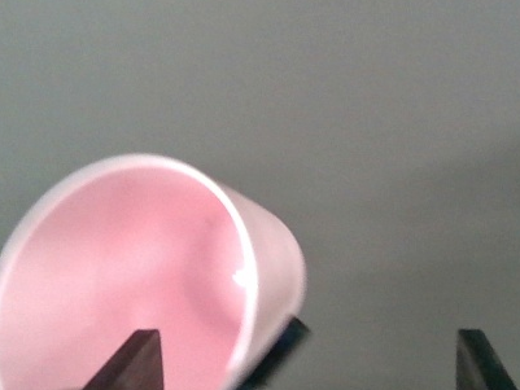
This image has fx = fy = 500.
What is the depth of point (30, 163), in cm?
53.3
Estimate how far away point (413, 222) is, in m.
0.522
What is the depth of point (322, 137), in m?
0.499
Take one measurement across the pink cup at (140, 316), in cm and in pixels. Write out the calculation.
Real size ≈ 10.7 cm
Endpoints: (21, 223), (232, 388)
Apparent size = √((232 − 21)² + (388 − 223)²) = 268 px
